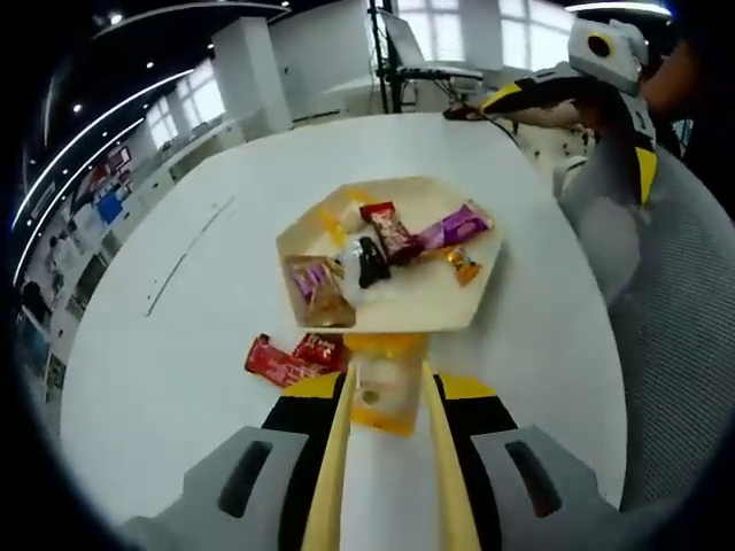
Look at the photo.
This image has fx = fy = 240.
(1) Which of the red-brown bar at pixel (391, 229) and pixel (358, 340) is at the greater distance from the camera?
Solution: The red-brown bar at pixel (391, 229).
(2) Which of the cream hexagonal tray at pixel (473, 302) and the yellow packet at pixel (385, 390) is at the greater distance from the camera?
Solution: The cream hexagonal tray.
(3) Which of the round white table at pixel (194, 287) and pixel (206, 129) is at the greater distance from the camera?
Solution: Pixel (206, 129).
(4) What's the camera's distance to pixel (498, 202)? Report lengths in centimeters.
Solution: 27.6 centimeters.
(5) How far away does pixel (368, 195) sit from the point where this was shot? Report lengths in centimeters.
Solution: 28.1 centimeters.
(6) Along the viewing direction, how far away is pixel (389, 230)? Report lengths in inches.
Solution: 8.9 inches.
